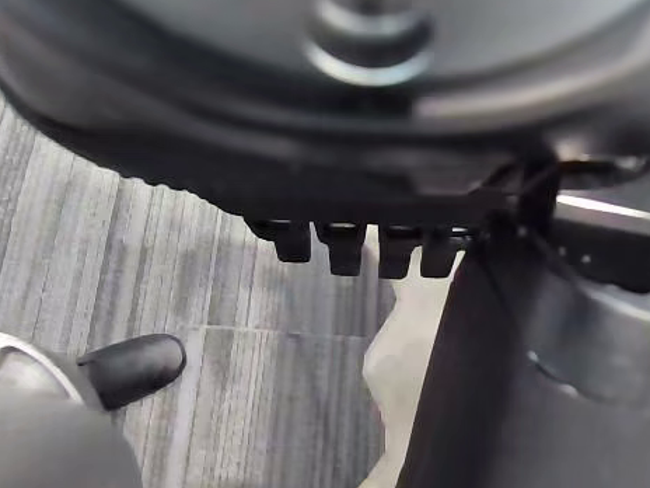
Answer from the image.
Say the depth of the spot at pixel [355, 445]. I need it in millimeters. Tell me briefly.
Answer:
576 mm, roughly.
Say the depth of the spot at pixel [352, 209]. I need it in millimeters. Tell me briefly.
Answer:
72 mm, roughly.
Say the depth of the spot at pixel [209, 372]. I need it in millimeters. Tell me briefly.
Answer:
577 mm, roughly.
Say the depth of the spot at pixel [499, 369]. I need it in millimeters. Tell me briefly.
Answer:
53 mm, roughly.
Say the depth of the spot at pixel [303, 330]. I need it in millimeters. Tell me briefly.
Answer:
609 mm, roughly.
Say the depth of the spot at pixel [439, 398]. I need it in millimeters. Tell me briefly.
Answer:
64 mm, roughly.
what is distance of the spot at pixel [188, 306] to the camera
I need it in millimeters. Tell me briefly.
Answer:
Around 597 mm.
